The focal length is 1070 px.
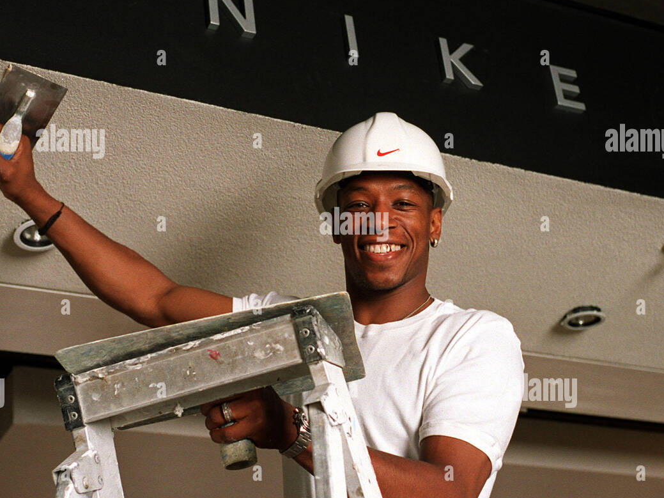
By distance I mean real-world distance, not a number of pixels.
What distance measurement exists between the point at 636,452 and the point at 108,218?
9.51 ft

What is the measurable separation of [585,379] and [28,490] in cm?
236

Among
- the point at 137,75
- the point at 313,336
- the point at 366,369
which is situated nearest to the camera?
the point at 313,336

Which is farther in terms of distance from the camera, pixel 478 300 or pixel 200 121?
pixel 478 300

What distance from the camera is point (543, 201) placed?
3408 millimetres

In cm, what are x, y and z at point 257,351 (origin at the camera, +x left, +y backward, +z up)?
(11, -162, -16)

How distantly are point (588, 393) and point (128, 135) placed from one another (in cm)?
248

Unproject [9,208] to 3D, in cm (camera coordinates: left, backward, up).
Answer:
(96, -322, 12)

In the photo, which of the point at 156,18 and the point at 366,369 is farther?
the point at 156,18

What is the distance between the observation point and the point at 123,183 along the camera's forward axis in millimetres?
3196

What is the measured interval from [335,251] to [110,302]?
1104mm

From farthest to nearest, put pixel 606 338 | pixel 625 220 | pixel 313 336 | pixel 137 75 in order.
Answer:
1. pixel 606 338
2. pixel 625 220
3. pixel 137 75
4. pixel 313 336

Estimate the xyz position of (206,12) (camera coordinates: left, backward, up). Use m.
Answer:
(0.35, -2.99, 0.66)

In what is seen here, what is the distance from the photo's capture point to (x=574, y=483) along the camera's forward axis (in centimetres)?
507

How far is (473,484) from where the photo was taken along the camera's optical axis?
6.56 ft

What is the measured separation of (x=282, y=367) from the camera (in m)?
1.61

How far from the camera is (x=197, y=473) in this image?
15.1ft

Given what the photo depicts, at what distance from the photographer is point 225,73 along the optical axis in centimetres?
297

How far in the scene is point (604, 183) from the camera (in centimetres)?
338

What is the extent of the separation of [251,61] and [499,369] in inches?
49.3

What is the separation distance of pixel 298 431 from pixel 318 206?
1.25 m

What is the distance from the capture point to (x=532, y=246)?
3668 millimetres

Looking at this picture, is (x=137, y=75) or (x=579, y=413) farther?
(x=579, y=413)
